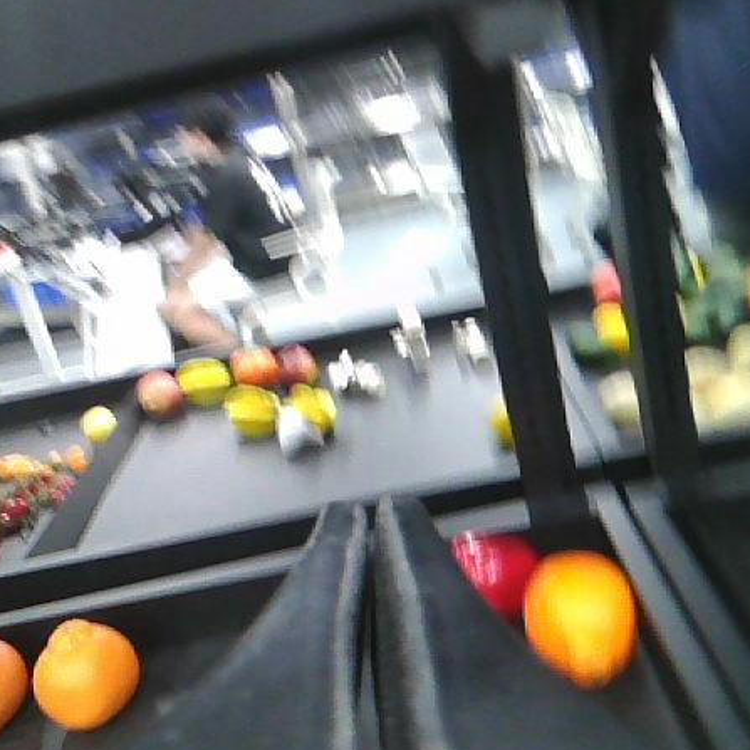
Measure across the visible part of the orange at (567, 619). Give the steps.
Actual span ≈ 9.1 cm
Edges: (524, 619), (636, 619)
Span in pixels = 636 − 524 = 112 px
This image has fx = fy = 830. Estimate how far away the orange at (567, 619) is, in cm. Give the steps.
Depth = focal length × actual span ÷ span in pixels = 830 × 9.1 ÷ 112 = 67.4 cm
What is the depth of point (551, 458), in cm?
84.6
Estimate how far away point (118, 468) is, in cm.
137.2
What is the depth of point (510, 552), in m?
0.803
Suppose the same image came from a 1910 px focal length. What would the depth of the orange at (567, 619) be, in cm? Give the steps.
Depth = focal length × actual span ÷ span in pixels = 1910 × 9.1 ÷ 112 = 155.2 cm
